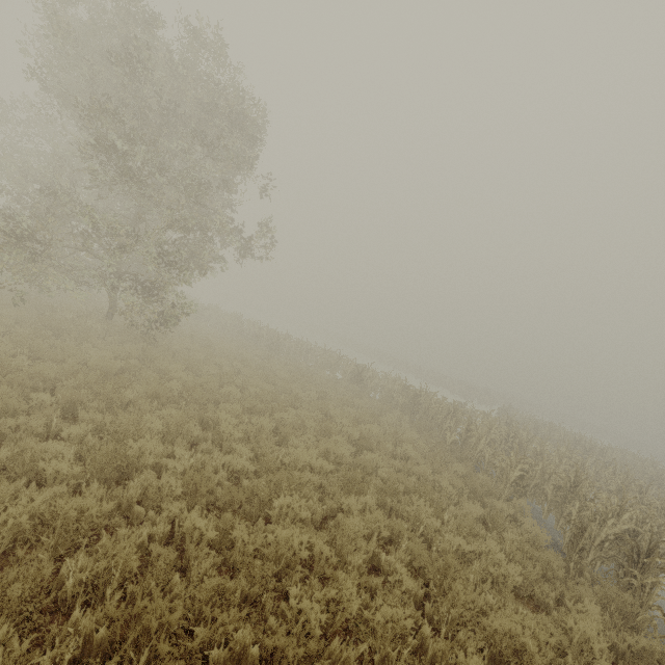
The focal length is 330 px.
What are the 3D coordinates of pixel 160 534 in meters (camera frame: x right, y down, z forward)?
(-2.28, 2.69, 4.42)

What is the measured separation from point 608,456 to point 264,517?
2275cm

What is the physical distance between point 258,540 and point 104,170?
11.3m

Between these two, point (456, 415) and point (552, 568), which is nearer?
point (552, 568)

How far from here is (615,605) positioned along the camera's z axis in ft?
19.9

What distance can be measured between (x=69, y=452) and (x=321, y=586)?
4.31 meters

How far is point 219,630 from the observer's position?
315 centimetres

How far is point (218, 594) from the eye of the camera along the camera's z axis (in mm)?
4082

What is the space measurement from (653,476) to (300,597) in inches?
898

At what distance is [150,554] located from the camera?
13.0 ft

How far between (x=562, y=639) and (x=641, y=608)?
2.71 m

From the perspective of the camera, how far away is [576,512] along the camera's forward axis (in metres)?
8.52

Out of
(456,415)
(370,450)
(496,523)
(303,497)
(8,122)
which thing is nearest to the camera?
(303,497)

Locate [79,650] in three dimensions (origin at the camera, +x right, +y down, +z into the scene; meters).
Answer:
(-2.21, 2.78, 2.90)

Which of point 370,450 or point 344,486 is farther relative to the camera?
point 370,450

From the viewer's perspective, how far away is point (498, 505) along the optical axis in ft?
29.2

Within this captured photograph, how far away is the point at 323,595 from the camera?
419 centimetres

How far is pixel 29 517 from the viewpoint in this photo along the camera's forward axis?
409 cm

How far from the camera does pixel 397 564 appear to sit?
5.20 m

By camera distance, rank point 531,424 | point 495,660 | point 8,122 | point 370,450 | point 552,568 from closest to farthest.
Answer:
1. point 495,660
2. point 552,568
3. point 370,450
4. point 8,122
5. point 531,424

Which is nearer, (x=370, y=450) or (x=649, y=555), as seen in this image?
(x=649, y=555)

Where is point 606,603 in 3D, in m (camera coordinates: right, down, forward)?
(5.09, 5.03, 6.18)
